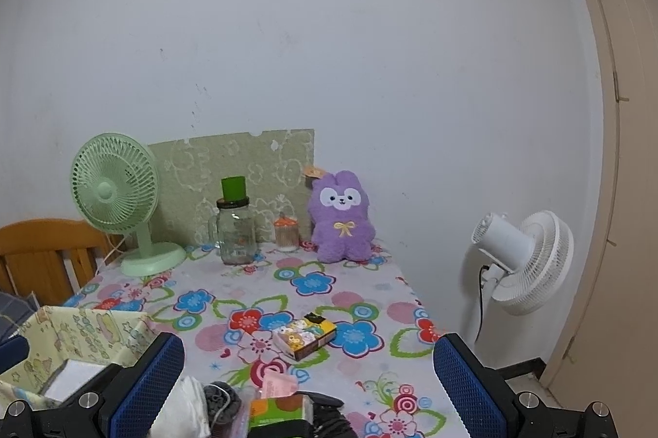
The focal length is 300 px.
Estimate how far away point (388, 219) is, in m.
0.768
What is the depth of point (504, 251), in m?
0.613
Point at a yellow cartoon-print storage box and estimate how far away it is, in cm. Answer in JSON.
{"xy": [59, 334], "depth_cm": 30.0}
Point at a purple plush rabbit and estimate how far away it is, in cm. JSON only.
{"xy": [345, 234], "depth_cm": 62.4}
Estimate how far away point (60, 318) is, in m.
0.292
